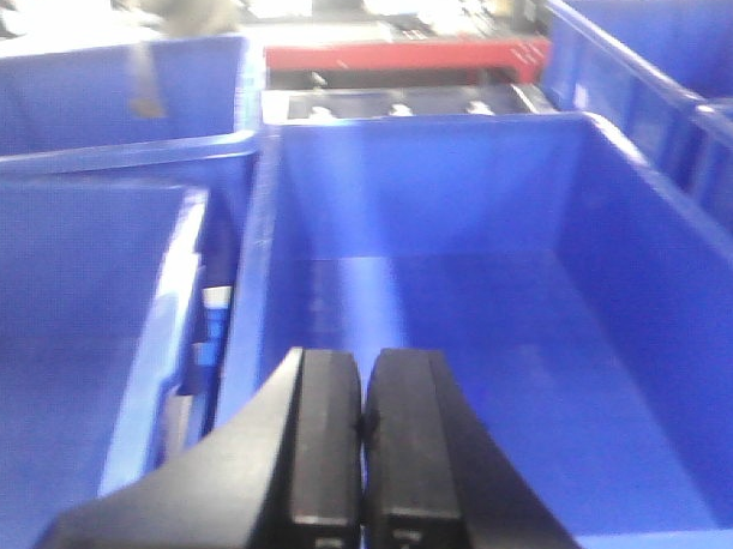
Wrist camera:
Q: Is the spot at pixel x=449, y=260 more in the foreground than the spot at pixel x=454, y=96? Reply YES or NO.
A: YES
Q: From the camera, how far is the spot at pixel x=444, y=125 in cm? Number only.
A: 60.7
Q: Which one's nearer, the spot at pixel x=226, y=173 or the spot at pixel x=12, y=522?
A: spot at pixel x=12, y=522
